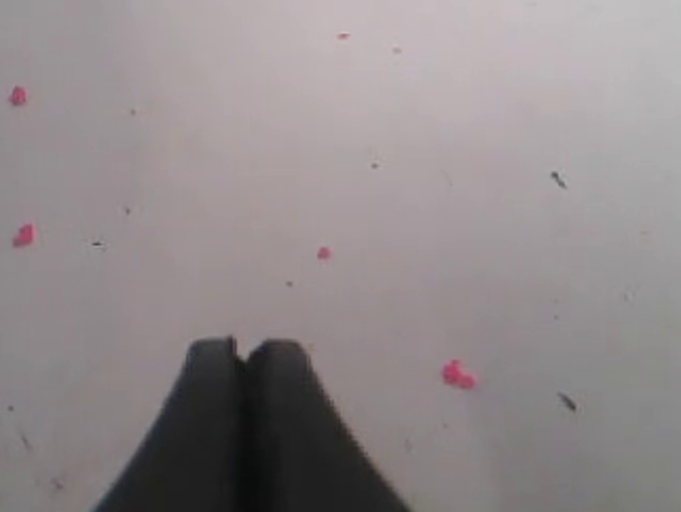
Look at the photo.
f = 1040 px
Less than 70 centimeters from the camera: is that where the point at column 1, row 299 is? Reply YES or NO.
YES
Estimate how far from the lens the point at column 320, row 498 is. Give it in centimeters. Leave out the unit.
8.6
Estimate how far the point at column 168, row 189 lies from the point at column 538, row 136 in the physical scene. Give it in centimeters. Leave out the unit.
11.1
